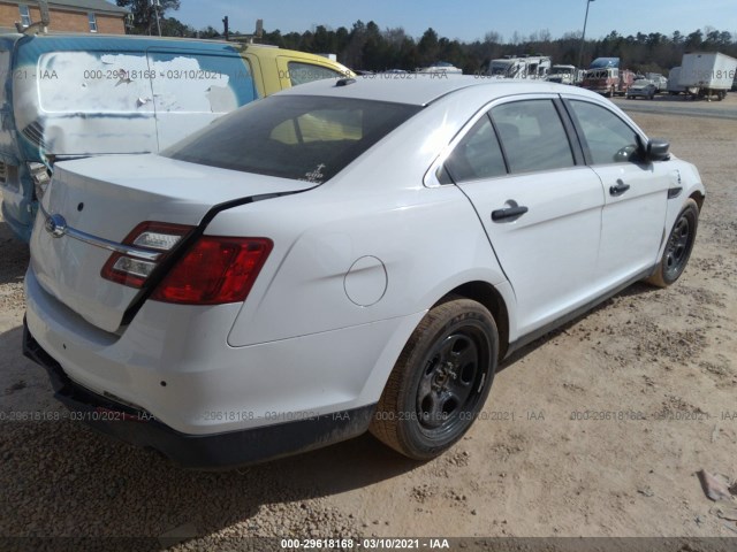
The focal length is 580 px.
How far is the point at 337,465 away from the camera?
265 cm

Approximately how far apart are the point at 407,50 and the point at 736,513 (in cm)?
7487

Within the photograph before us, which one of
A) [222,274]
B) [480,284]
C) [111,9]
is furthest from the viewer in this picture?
[111,9]

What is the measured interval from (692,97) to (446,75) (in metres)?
49.3

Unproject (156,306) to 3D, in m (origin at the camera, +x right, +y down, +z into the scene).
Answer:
(-0.67, 0.10, 1.84)

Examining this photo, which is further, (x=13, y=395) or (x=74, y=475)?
(x=13, y=395)

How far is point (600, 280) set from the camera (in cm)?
360

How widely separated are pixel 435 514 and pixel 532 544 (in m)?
0.39

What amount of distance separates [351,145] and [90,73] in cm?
347

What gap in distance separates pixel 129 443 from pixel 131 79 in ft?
12.9

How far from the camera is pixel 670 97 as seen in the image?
47812mm

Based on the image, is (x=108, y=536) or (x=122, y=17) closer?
(x=108, y=536)

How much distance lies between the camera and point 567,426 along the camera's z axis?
2.97 metres

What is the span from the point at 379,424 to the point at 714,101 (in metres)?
48.5

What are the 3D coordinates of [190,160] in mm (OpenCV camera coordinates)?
(-804, -523, 2627)

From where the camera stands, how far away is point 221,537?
2.21 metres

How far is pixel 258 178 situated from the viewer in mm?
2246

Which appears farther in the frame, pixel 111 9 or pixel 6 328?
pixel 111 9

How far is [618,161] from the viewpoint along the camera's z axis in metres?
3.70

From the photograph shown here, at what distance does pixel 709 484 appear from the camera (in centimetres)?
256

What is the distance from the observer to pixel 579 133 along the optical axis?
3.39m

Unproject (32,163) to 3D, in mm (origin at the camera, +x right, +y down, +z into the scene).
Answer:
(-2591, -866, 4488)

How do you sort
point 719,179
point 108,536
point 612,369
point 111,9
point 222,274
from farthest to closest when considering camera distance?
point 111,9 > point 719,179 > point 612,369 > point 108,536 > point 222,274
